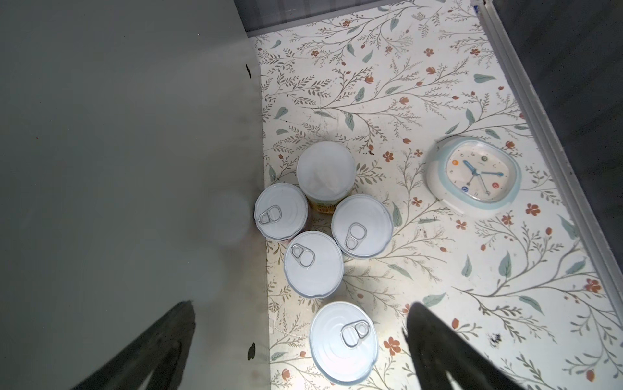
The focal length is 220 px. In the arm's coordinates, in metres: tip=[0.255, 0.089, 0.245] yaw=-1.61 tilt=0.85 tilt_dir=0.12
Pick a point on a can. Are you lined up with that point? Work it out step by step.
Can: at (342, 332)
Where the gripper would land if it went straight down: (325, 293)
Gap right in the picture ~ 0.017 m
Gap up in the picture ~ -0.036 m
Picture right, in the arm's axes = (cos(yaw), sin(yaw)) = (cos(-1.61), sin(-1.61)) = (-0.039, -0.999)
Picture up, in the arm's axes = (-sin(yaw), cos(yaw)) = (0.999, -0.039)
Move = gap right * picture right + gap up * picture up = 0.017 * (-0.039, -0.999) + (-0.036) * (0.999, -0.039) = (-0.037, -0.016) m
New position = tip + move = (0.255, 0.089) + (-0.037, -0.016) = (0.218, 0.073) m
Length of the move = sqrt((-0.037)**2 + (-0.016)**2) = 0.040 m
Lined up (within 0.02 m)? 0.040 >= 0.02, so no
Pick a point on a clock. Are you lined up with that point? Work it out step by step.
Clock: at (472, 174)
Where the gripper would land if it went straight down: (325, 293)
Gap right in the picture ~ 0.207 m
Gap up in the picture ~ 0.139 m
Picture right, in the arm's axes = (cos(yaw), sin(yaw)) = (cos(-1.61), sin(-1.61)) = (-0.039, -0.999)
Picture up, in the arm's axes = (-sin(yaw), cos(yaw)) = (0.999, -0.039)
Move = gap right * picture right + gap up * picture up = 0.207 * (-0.039, -0.999) + 0.139 * (0.999, -0.039) = (0.131, -0.212) m
New position = tip + move = (0.255, 0.089) + (0.131, -0.212) = (0.386, -0.123) m
Length of the move = sqrt(0.131**2 + (-0.212)**2) = 0.249 m
Lined up (within 0.02 m)? 0.249 >= 0.02, so no
